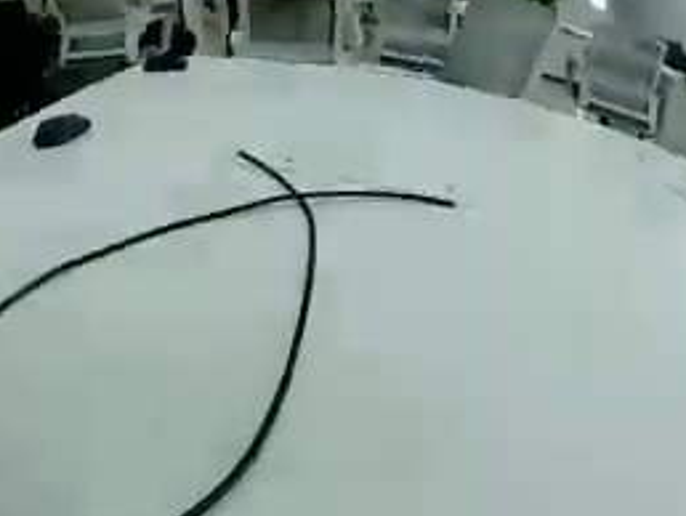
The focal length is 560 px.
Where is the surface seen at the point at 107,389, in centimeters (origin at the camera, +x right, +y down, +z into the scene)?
(-15.6, 8.6, 34.2)

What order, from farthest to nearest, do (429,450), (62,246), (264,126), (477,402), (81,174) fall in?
1. (264,126)
2. (81,174)
3. (62,246)
4. (477,402)
5. (429,450)

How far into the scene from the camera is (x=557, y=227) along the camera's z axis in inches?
29.28

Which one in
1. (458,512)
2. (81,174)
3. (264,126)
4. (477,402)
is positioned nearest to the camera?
(458,512)

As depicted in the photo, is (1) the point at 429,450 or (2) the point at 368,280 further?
(2) the point at 368,280

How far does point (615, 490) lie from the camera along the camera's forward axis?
37.1cm

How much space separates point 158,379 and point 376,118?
2.344 ft

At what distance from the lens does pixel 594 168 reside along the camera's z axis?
1078 mm

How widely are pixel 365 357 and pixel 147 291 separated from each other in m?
0.184

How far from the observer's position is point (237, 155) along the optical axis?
713 mm

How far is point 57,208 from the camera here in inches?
21.01

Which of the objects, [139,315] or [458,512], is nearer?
[458,512]

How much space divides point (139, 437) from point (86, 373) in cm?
6.9

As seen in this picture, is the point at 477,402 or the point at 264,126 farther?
the point at 264,126

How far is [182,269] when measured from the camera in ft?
1.556

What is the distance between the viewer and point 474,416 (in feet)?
1.310

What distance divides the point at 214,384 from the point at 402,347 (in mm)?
158

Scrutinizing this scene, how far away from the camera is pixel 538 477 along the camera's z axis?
14.33 inches

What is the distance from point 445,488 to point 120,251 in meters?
0.342

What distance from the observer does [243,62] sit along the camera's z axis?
1187 mm

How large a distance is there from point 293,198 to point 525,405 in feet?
1.101

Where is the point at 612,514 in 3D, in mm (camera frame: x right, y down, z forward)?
(212, 164, 351)

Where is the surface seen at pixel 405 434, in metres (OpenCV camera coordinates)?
(0.046, 0.116, 0.368)
